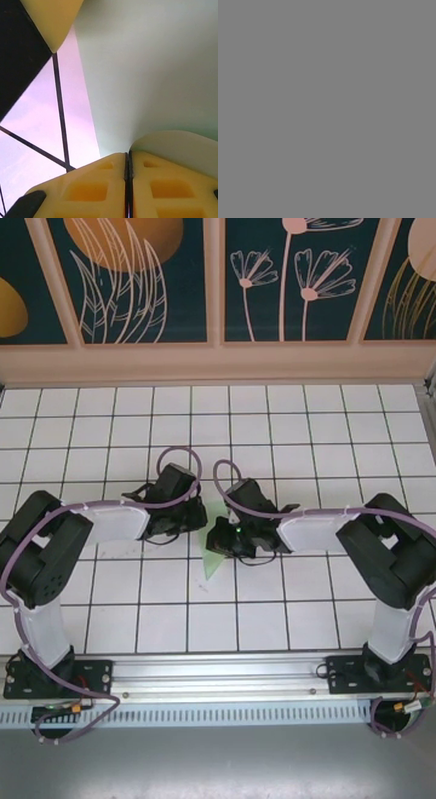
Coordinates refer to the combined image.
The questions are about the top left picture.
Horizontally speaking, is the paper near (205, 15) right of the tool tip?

Yep

